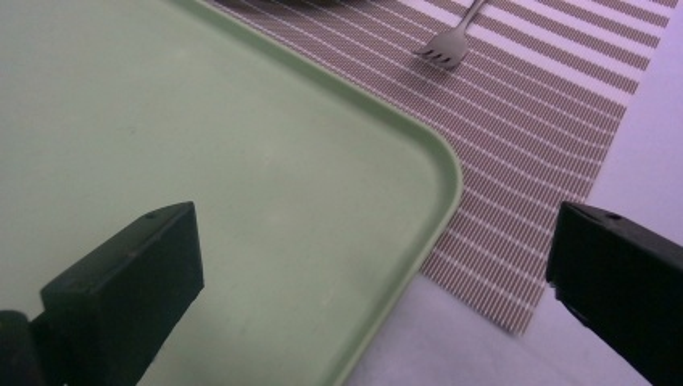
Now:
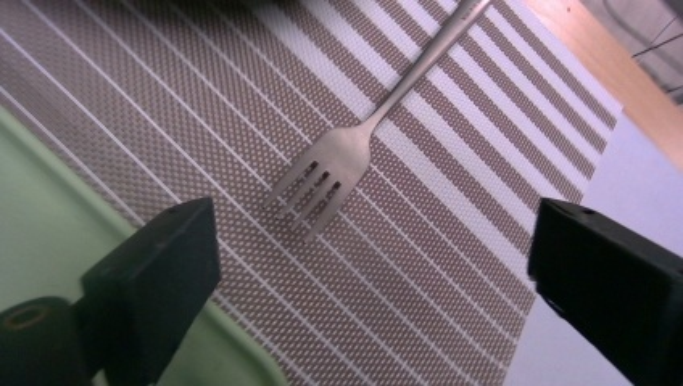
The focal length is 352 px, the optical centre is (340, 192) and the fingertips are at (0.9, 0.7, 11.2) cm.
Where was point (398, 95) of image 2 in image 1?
[475, 9]
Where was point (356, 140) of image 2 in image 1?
[455, 37]
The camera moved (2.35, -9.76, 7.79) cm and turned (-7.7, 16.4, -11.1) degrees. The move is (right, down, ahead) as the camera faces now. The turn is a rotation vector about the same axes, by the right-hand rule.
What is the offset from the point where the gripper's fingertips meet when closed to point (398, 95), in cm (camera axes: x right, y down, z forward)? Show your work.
In image 1: (475, 9)
Lens distortion: small
Corrected for the turn = (475, 9) rotated by (7.7, -16.4, 11.1) degrees = (411, -17)
Shift in y = -17 - 95 = -112 px
Pixels from centre = -17 - 192 = -209 px
Depth = (focal length × move down - pixels from centre × move ahead) / shift = (352 × (-9.76) - (-209) × 7.79) / (-112) = (-3435.52 - (-1628.11)) / (-112) = -1807.41 / (-112) = 16.1 cm
Right of the camera = (x - centre x) × depth / focal length = (398 - 340) × 16.1 / 352 = 2.7 cm
Down from the camera = (y - centre y) × depth / focal length = (95 - 192) × 16.1 / 352 = -4.4 cm
From the fingertips = (right, down, depth) - fingertips = (2.7, -4.4, 16.1) - (0.9, 0.7, 11.2) = (1.8, -5.1, 4.9) cm
Between the fingers? no
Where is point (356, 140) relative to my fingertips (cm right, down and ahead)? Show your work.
In image 1: (455, 37)
Lens distortion: small
Corrected for the turn = (455, 37) rotated by (7.7, -16.4, 11.1) degrees = (387, 5)
Shift in y = 5 - 140 = -135 px
Pixels from centre = 5 - 192 = -187 px
Depth = (focal length × move down - pixels from centre × move ahead) / shift = (352 × (-9.76) - (-187) × 7.79) / (-135) = (-3435.52 - (-1456.73)) / (-135) = -1978.79 / (-135) = 14.7 cm
Right of the camera = (x - centre x) × depth / focal length = (356 - 340) × 14.7 / 352 = 0.7 cm
Down from the camera = (y - centre y) × depth / focal length = (140 - 192) × 14.7 / 352 = -2.2 cm
From the fingertips = (right, down, depth) - fingertips = (0.7, -2.2, 14.7) - (0.9, 0.7, 11.2) = (-0.2, -2.9, 3.5) cm
Between the fingers? no
